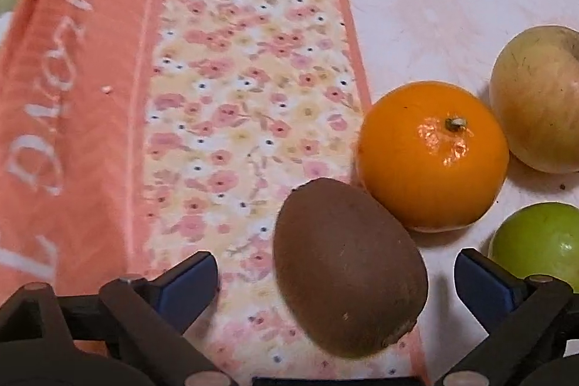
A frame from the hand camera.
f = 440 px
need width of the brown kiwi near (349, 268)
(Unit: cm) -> The brown kiwi near (349, 268): about 4.9 cm.
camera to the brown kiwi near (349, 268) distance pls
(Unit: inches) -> Close to 5.5 in.
